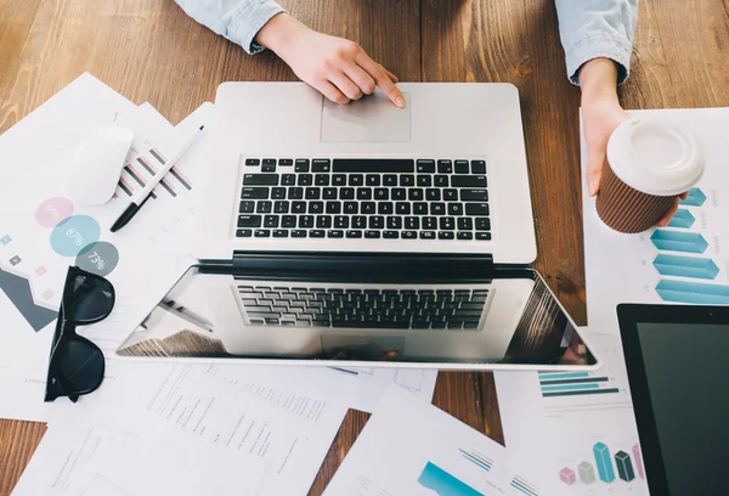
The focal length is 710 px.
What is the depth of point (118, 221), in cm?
76.2
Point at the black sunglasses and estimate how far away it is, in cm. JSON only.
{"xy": [72, 345], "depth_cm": 71.3}
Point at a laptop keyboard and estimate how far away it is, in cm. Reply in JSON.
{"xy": [365, 199], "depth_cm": 73.6}
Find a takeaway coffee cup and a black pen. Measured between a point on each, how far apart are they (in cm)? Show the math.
Takeaway coffee cup: at (645, 173), depth ≈ 61.5 cm
Black pen: at (153, 184), depth ≈ 77.8 cm
Gap in the image plane ≈ 47.5 cm
Depth gap = 77.8 − 61.5 = 16.3 cm
Straight-line distance = √(gap in the image plane² + depth gap²) = √(47.5² + 16.3²) = 50.2 cm
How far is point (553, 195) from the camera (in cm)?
75.5
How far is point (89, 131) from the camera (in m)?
0.813
